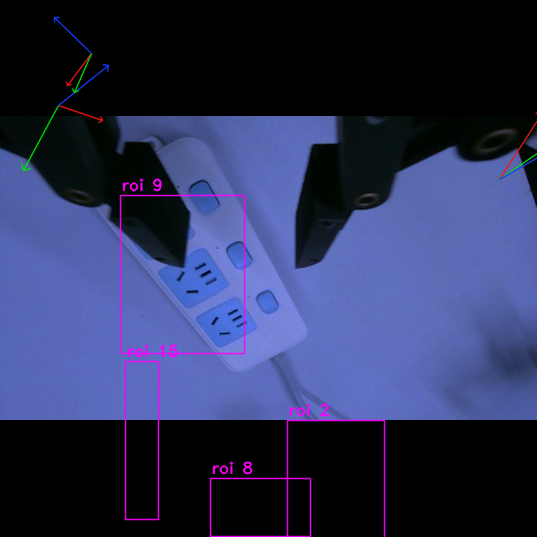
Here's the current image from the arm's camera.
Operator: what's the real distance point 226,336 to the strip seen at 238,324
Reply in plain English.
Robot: About 14 mm, straight-line.
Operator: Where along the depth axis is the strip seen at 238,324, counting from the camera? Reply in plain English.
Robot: It's roughly 199 mm from the lens.
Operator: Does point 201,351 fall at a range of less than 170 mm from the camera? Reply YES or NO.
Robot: NO
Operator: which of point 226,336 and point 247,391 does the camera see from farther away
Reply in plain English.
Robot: Farther: point 247,391
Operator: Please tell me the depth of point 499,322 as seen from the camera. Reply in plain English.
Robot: Its depth is about 304 mm.
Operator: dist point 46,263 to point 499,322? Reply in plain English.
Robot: Estimated: 427 mm.
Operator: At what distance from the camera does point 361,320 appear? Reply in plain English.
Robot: Estimated at 260 mm.
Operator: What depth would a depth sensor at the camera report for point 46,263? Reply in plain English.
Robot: About 181 mm.
